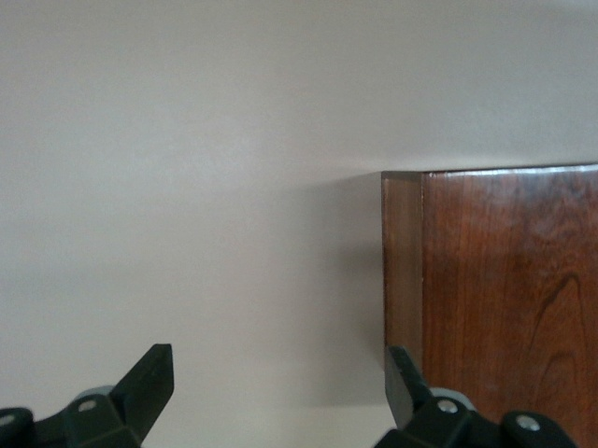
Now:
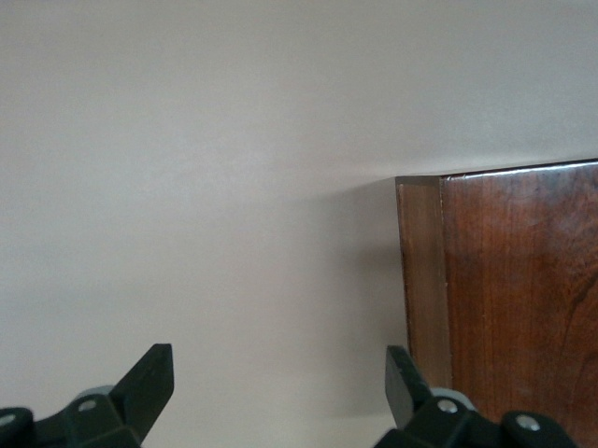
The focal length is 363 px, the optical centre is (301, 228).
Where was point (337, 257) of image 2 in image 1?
[319, 248]
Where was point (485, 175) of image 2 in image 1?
[467, 174]
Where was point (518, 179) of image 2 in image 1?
[498, 180]
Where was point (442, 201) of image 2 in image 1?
[423, 197]
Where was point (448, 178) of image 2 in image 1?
[431, 175]
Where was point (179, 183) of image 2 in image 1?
[164, 165]
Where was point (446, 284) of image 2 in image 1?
[422, 279]
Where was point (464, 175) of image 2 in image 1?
[446, 172]
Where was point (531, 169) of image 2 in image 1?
[512, 170]
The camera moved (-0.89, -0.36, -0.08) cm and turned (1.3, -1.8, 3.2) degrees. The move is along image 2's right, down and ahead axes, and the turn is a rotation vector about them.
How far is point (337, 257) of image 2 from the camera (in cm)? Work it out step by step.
Match in image 1: (319, 248)
Lens distortion: small
Without the rotation = (319, 248) rotated by (-1.3, 1.8, -3.2) degrees = (332, 255)
Disparity in x = 332 − 337 = -5 px, too small to triangulate
Estimated depth ≈ 59.8 cm
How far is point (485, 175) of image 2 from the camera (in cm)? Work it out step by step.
Match in image 1: (467, 174)
Lens distortion: small
Without the rotation = (467, 174) rotated by (-1.3, 1.8, -3.2) degrees = (477, 172)
Disparity in x = 477 − 485 = -8 px, too small to triangulate
Estimated depth ≈ 36.5 cm
